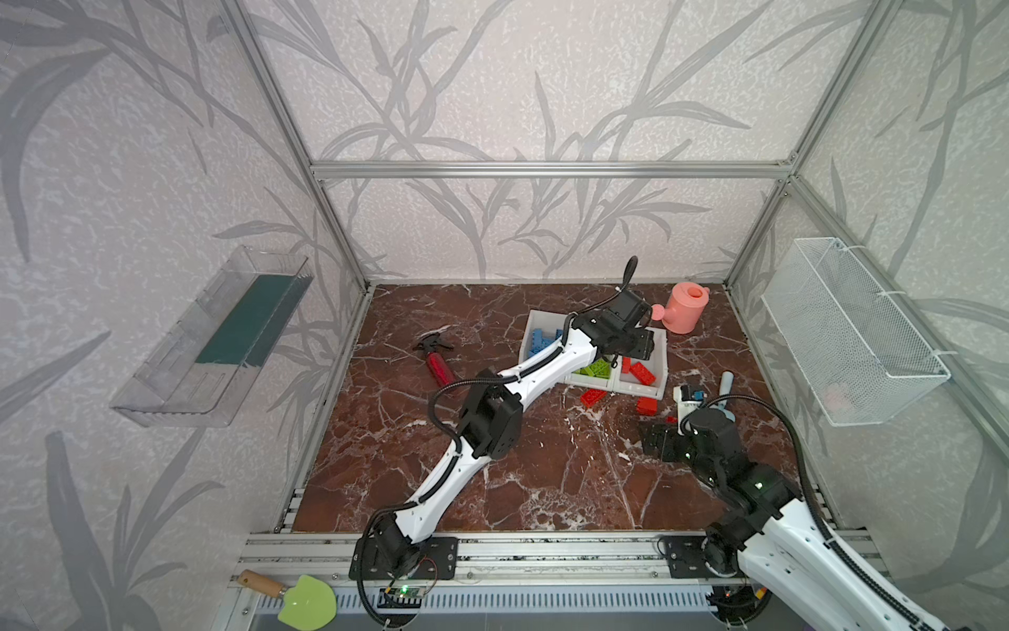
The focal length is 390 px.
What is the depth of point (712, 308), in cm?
116.7
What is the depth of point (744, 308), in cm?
121.9
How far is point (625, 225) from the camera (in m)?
1.125
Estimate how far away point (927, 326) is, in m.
0.647
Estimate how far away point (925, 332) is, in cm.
64.0
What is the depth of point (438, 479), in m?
0.635
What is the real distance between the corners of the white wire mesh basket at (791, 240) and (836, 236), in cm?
10.1
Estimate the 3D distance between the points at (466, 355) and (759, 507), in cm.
73.4
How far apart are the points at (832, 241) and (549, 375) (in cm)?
68.1
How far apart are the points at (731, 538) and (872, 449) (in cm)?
38.4
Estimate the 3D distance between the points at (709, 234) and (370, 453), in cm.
108.5
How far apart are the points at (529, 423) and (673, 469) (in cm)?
33.9
